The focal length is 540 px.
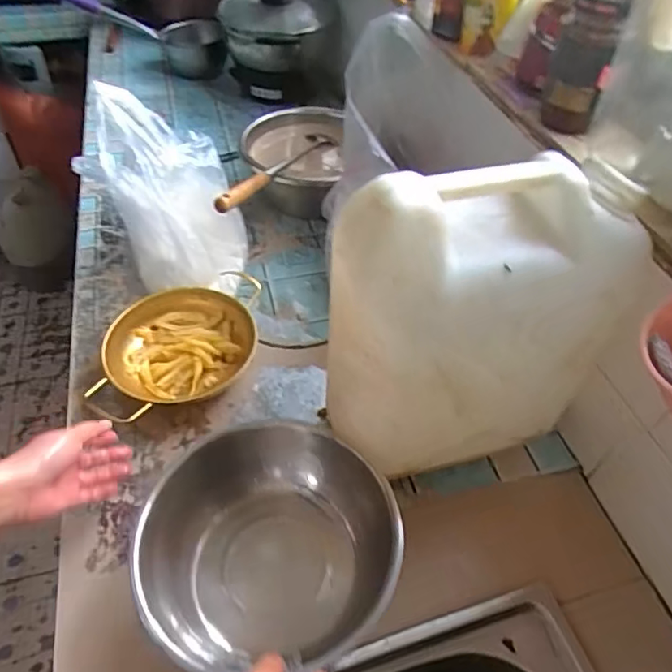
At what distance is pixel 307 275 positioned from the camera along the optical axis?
83.7cm

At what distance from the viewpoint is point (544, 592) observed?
0.531 metres

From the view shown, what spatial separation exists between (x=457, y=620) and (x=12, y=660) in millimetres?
1086

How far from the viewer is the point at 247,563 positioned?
548 mm

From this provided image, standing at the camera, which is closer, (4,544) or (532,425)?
(532,425)

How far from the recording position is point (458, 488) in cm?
61.1

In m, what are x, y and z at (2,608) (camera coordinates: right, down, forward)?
(-0.743, 0.606, 1.204)

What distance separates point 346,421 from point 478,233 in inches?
8.82

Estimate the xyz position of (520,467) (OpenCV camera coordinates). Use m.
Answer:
(0.216, 0.154, 0.632)

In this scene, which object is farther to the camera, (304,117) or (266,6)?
(266,6)

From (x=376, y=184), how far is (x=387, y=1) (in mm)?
685

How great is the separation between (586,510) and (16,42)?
1.854 m

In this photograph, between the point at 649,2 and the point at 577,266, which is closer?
the point at 577,266

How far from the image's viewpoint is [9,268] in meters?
1.829

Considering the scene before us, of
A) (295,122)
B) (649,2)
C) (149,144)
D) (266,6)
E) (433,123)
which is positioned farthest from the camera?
(266,6)

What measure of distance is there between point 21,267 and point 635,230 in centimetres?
188.2

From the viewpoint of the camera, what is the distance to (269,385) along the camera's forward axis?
70.4cm

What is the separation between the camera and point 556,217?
1.415 feet

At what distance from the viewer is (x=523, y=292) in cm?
41.2

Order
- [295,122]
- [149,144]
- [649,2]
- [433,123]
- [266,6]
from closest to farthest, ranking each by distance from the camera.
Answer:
[649,2], [149,144], [433,123], [295,122], [266,6]

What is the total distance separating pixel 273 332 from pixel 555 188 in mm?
442

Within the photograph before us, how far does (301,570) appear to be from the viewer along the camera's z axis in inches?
21.59

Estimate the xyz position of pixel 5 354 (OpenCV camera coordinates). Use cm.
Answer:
(-102.4, 5.7, 167.7)
